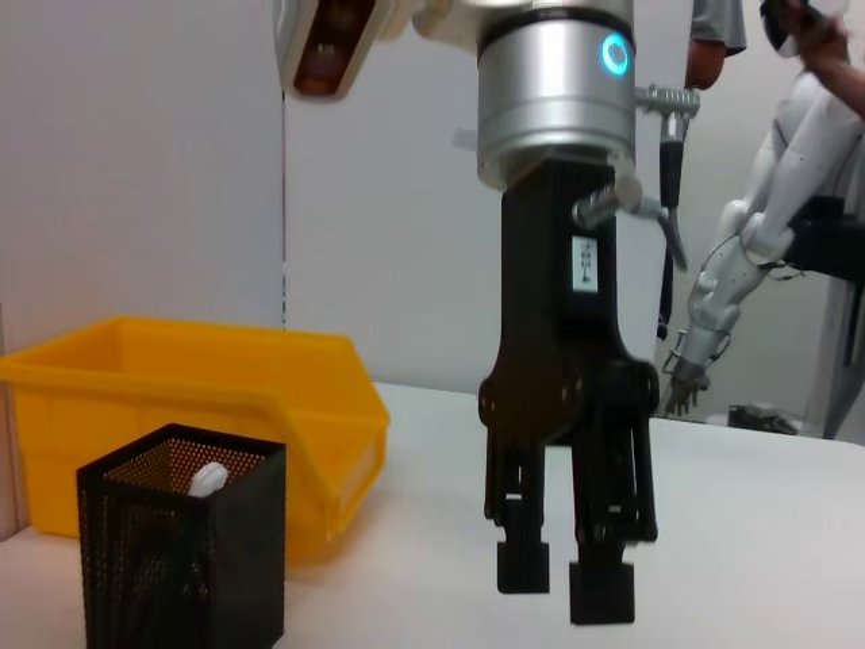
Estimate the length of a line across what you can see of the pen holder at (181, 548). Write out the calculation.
Real size ~ 9.8 cm
Edge pixels: (80, 536), (285, 536)
Size in the image = 285 - 80 = 205 px
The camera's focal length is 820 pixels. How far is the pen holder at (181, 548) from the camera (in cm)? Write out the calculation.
Depth = focal length * real size / size in the image = 820 * 9.8 / 205 = 39.2 cm
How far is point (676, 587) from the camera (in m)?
0.513
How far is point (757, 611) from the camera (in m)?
0.491
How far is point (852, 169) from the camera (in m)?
1.846
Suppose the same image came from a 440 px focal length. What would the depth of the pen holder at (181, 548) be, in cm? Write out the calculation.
Depth = focal length * real size / size in the image = 440 * 9.8 / 205 = 21.0 cm
